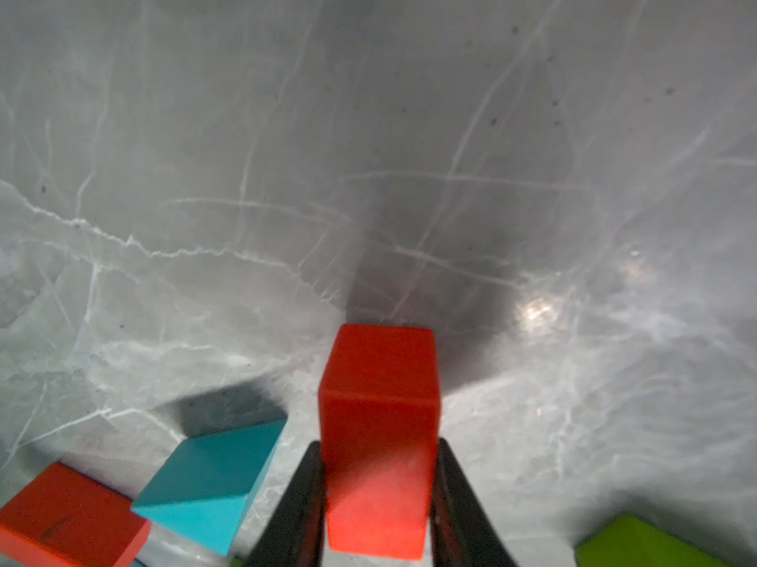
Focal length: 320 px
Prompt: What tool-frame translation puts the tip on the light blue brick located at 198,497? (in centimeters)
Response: 5.6 centimeters left, 2.2 centimeters down and 0.2 centimeters forward.

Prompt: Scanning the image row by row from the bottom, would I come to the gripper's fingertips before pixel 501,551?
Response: No.

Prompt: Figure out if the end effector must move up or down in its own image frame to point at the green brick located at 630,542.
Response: Go down to aim at the green brick located at 630,542.

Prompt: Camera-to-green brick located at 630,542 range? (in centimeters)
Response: I'd estimate 10.7 centimeters.

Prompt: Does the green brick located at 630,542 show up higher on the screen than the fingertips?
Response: No.

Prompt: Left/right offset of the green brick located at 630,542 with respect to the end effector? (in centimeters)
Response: For the green brick located at 630,542: 9.0 centimeters right.

